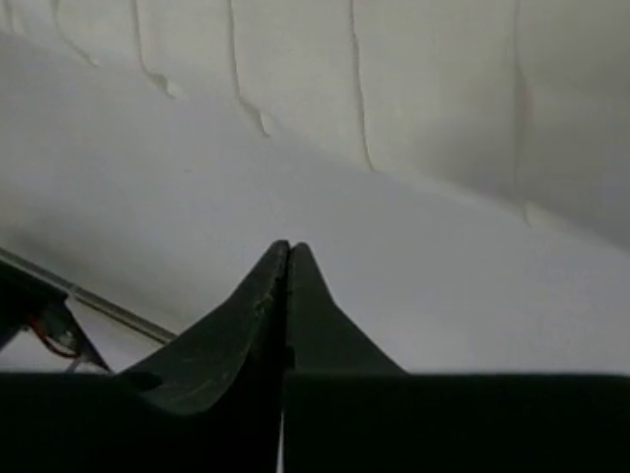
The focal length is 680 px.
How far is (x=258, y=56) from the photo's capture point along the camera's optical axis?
21.9cm

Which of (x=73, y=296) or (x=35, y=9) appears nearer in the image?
(x=35, y=9)

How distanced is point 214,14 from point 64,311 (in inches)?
14.62

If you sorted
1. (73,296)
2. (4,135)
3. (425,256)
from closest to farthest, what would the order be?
(425,256)
(4,135)
(73,296)

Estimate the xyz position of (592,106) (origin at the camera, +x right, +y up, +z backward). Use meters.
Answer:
(0.069, 0.032, -0.165)

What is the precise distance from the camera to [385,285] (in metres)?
0.28

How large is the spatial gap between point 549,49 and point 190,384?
126 millimetres

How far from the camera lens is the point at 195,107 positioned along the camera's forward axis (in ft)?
0.85

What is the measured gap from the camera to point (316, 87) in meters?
0.21

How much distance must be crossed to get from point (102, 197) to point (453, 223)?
211 millimetres

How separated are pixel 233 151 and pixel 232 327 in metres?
0.18

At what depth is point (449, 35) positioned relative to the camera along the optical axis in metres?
0.17

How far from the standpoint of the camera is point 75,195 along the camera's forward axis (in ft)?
1.25

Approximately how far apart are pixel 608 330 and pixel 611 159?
0.238 ft

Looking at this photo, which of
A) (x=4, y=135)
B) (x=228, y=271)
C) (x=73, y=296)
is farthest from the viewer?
(x=73, y=296)

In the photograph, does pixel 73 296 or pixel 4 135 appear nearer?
pixel 4 135

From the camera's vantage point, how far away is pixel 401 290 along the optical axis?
0.895 ft

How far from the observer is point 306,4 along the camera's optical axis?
193mm

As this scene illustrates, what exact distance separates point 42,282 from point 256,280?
0.44 meters

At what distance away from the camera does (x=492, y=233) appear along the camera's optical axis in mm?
221

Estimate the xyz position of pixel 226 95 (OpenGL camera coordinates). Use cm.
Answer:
(-3.2, 5.2, -24.5)

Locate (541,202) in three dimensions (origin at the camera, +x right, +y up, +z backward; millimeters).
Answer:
(67, 10, -199)

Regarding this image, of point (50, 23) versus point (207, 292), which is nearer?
point (50, 23)
